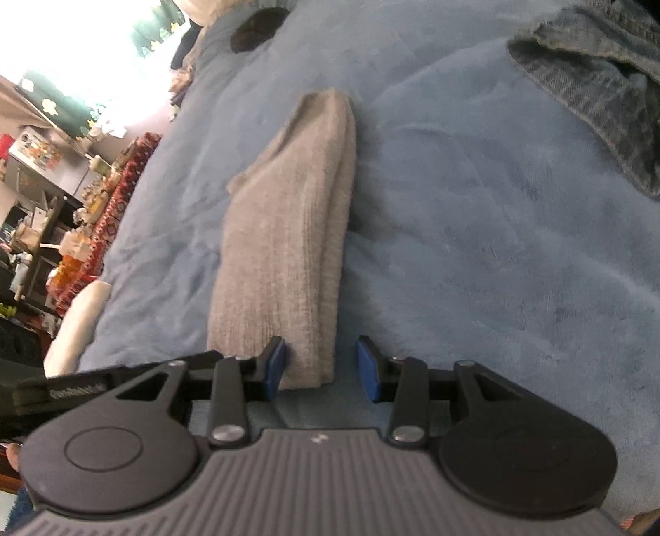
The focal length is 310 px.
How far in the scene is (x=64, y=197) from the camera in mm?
2153

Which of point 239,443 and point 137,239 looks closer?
point 239,443

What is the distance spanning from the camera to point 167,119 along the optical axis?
2089mm

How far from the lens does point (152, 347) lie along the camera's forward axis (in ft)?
0.873

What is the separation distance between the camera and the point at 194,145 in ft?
1.609

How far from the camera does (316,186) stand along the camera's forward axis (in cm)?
14.1

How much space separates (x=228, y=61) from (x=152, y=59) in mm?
1292

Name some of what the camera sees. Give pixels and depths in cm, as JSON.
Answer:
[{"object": "white rolled cloth", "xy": [78, 322], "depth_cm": 36.9}]

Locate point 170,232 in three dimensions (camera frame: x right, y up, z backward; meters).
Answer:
(-0.195, 0.052, -0.363)

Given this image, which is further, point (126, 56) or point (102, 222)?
point (126, 56)

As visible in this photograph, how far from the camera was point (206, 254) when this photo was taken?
0.939 ft

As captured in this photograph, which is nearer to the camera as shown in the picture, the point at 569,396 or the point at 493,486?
the point at 493,486

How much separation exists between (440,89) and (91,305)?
533 millimetres

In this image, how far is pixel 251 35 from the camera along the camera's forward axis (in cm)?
87.2

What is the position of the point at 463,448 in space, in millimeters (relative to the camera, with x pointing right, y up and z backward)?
(29, -36, -51)

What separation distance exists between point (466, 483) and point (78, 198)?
337.8 centimetres

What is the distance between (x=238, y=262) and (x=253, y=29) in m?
1.160

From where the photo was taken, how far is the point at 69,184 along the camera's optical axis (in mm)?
2194
